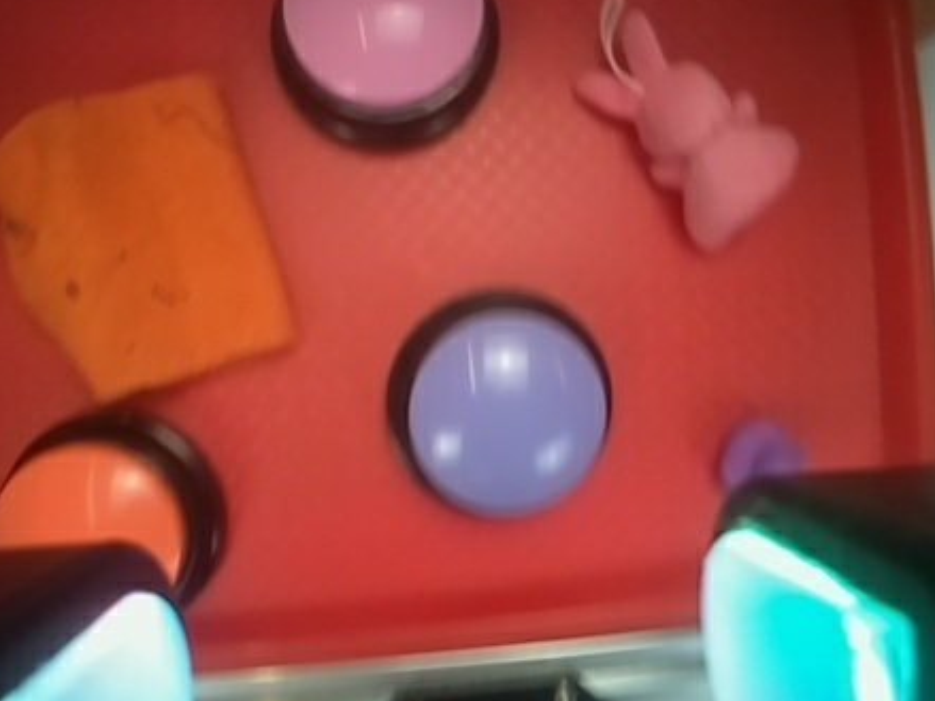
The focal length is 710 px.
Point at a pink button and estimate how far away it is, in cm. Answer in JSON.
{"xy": [382, 11], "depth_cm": 24.0}
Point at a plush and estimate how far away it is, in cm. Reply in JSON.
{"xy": [703, 139], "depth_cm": 25.2}
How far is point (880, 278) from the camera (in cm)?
28.7
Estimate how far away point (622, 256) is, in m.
0.281
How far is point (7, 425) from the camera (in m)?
0.267
